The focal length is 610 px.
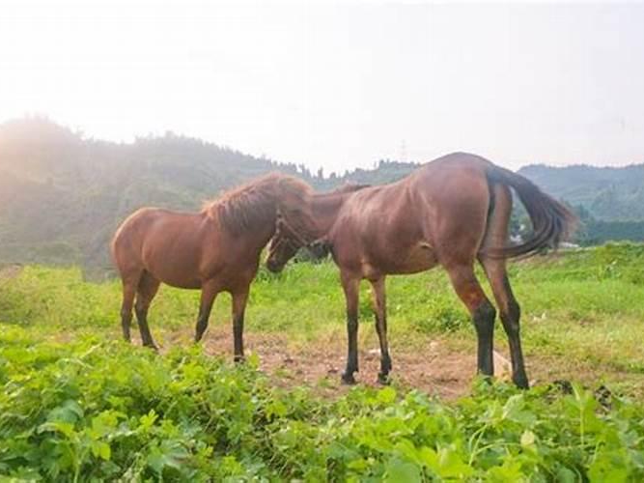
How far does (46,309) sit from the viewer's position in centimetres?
1009

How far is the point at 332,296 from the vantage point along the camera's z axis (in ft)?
37.9

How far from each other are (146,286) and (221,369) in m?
4.67

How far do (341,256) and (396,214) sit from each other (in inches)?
38.3

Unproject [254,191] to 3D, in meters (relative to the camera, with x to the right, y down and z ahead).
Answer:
(-0.70, -0.52, 6.35)

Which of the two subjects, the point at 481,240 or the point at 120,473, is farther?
the point at 481,240

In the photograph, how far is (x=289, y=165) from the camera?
29.0 meters

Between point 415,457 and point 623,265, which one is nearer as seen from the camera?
point 415,457

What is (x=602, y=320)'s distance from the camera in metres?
9.33

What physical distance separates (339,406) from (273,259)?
421 centimetres

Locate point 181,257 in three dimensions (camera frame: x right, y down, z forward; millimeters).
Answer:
(-1497, 169, 6454)

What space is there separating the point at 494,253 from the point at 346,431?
297cm

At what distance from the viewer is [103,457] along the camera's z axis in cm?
192

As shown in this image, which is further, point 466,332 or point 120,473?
point 466,332

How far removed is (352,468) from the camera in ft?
6.40

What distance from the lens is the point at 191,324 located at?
377 inches

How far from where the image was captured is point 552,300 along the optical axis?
10.5 meters

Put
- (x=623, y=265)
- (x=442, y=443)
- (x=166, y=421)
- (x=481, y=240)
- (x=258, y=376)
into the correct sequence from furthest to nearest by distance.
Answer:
(x=623, y=265) > (x=481, y=240) > (x=258, y=376) > (x=166, y=421) > (x=442, y=443)

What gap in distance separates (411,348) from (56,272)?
29.3ft

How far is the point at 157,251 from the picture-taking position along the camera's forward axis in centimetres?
671

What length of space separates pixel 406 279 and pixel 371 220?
8890 mm

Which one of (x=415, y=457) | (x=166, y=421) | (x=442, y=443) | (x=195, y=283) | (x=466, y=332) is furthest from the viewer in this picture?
(x=466, y=332)

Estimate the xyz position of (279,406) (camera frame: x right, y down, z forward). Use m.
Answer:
(-0.19, 0.73, 2.69)
